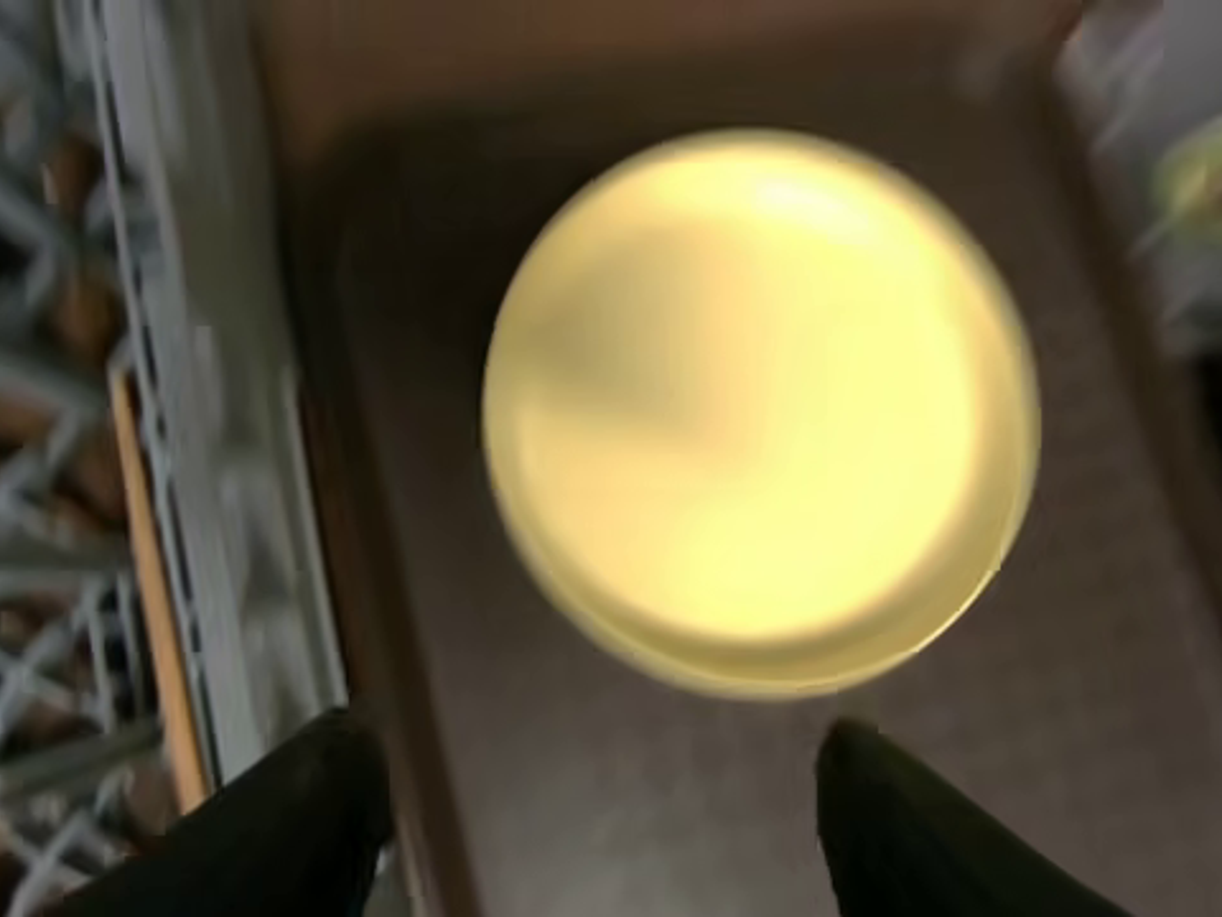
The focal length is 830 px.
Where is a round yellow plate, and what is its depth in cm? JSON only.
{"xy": [765, 411], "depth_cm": 29.7}
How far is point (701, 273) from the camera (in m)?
0.302
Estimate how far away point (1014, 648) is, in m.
0.293
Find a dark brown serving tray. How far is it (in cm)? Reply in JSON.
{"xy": [607, 793], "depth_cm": 27.1}
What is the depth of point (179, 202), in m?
0.203
